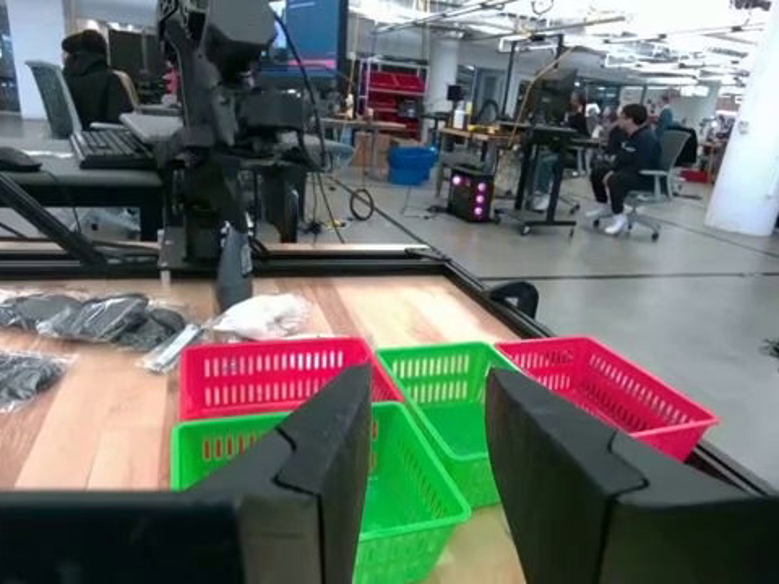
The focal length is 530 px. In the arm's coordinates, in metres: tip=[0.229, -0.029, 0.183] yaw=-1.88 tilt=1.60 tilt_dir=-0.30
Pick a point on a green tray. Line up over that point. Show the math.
Green tray: pixel (416, 508)
Spot straight below the gripper: below the image
Error right in the image ≈ 0.030 m
Error up in the image ≈ 0.178 m
Image right, in the arm's axes = (cos(yaw), sin(yaw)) = (cos(-1.88), sin(-1.88)) = (-0.304, -0.953)
Image up, in the arm's axes = (-sin(yaw), cos(yaw)) = (0.953, -0.304)
Move = error right × image right + error up × image up = 0.030 × (-0.304, -0.953) + 0.178 × (0.953, -0.304) = (0.161, -0.083) m
New position = tip + move = (0.229, -0.029) + (0.161, -0.083) = (0.390, -0.112) m
Length of the move = √(0.161² + (-0.083)²) = 0.181 m
Lined up to begin with (within 0.02 m)? 0.181 ≥ 0.02, so no
